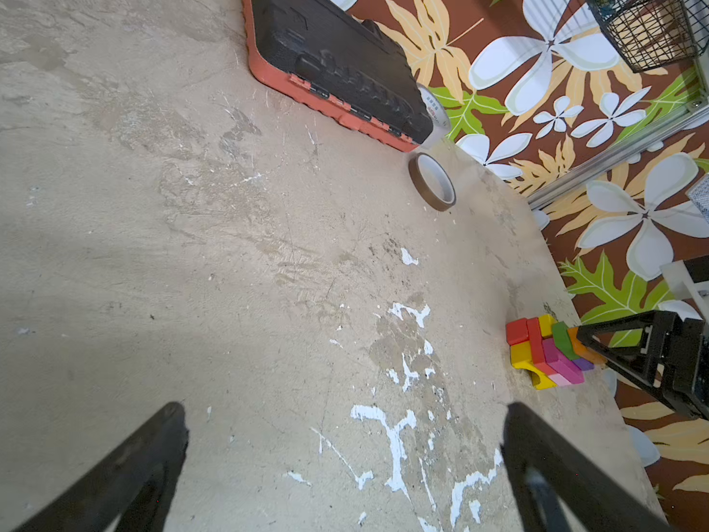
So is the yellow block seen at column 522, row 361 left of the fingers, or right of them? right
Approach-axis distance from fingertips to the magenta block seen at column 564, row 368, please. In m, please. about 0.219 m
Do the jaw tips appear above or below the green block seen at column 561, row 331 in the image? below
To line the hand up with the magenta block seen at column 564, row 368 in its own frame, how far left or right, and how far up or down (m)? 0.267 m to the right, 0.217 m down
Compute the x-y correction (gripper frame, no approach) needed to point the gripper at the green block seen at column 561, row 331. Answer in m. 0.267 m to the right, 0.185 m down
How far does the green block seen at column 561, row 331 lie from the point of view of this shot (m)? about 0.396 m
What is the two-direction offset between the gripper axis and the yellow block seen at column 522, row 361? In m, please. 0.232 m to the right, 0.232 m down
